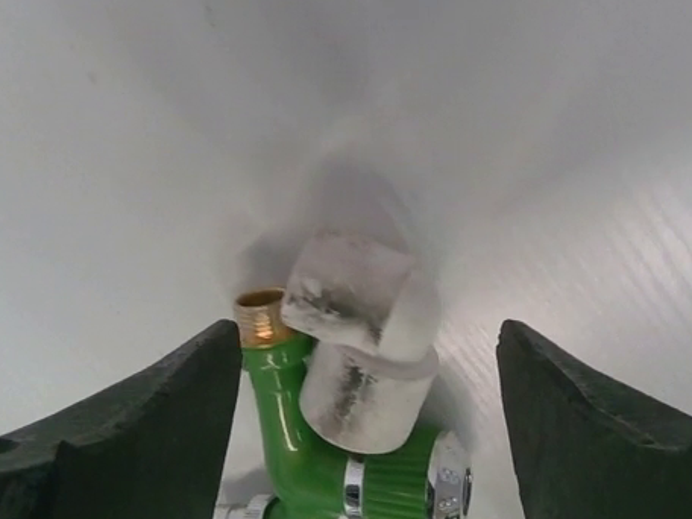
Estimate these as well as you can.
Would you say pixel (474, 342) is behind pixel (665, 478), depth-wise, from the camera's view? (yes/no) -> yes
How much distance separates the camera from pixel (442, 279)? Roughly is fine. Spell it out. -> nineteen centimetres
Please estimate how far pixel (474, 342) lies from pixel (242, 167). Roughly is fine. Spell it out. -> ten centimetres
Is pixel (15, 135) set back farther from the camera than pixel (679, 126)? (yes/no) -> yes
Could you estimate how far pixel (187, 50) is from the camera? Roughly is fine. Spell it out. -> nineteen centimetres
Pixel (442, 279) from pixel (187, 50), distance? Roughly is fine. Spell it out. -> eleven centimetres
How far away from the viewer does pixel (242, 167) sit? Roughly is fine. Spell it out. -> twenty centimetres
